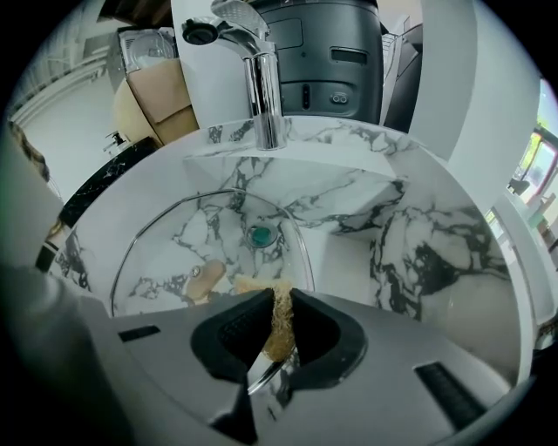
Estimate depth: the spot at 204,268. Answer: 19.8 centimetres
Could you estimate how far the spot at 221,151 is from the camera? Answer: 21.1 centimetres
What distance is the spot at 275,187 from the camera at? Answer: 20.0 centimetres
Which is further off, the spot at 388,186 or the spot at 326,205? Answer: The spot at 326,205
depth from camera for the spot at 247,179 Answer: 21.0 centimetres
